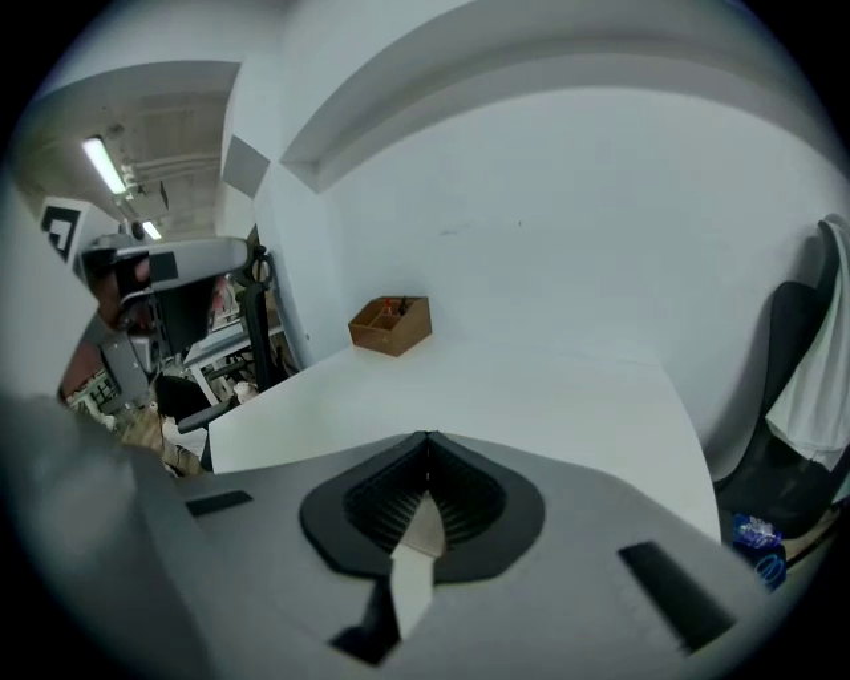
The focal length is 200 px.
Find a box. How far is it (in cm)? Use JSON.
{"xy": [379, 330], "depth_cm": 50.1}
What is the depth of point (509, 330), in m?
0.476
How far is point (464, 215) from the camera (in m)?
0.427
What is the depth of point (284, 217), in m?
0.611
